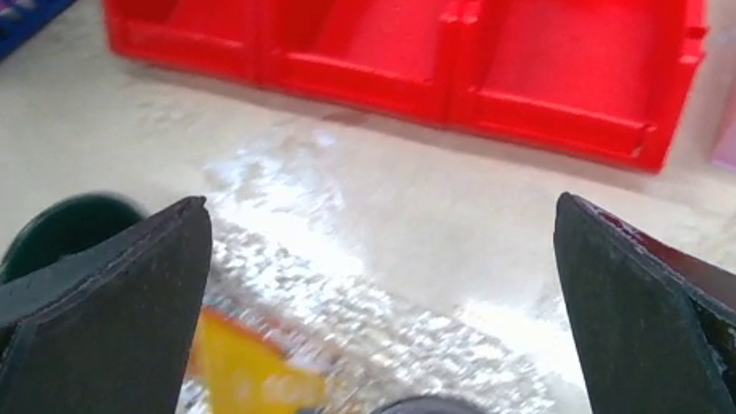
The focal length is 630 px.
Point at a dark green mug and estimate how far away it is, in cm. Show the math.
Location: (82, 220)
Edge pixels: (1, 262), (127, 199)
Size in the image = √((127 − 1)² + (262 − 199)²) = 141 px
Actual size ≈ 7.0 cm
Distance from the camera = focal length × actual size ÷ size in the image = 630 × 7.0 ÷ 141 = 31.3 cm
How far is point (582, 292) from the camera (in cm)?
12.7
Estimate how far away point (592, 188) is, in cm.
36.6
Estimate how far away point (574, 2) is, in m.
0.42
